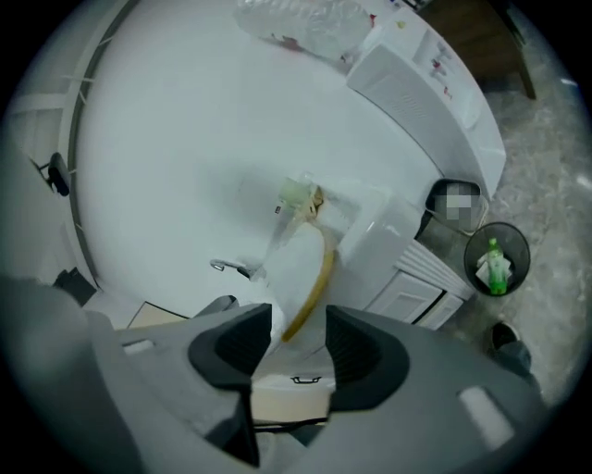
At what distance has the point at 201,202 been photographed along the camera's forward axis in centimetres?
53.3

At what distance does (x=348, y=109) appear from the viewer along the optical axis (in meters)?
0.402

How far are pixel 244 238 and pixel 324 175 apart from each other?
0.441m

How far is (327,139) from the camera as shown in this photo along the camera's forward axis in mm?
454

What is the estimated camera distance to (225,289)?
775 mm

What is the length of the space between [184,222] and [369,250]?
2.535 feet

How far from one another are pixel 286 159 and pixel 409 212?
49.0 cm

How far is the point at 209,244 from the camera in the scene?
0.630m

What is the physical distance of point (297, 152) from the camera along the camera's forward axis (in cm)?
47.3

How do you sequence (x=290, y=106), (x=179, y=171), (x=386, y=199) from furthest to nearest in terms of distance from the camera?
(x=179, y=171)
(x=290, y=106)
(x=386, y=199)

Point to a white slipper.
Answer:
(302, 263)

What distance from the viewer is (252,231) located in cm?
60.8

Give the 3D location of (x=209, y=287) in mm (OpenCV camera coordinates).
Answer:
(-560, 326, 770)

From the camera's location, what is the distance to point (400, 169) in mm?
499

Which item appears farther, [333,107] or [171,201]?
[171,201]

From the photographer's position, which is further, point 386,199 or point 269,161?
point 269,161

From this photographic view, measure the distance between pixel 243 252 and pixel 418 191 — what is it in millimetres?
912

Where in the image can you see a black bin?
(496,259)

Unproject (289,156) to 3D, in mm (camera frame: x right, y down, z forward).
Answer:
(-30, -295, 480)
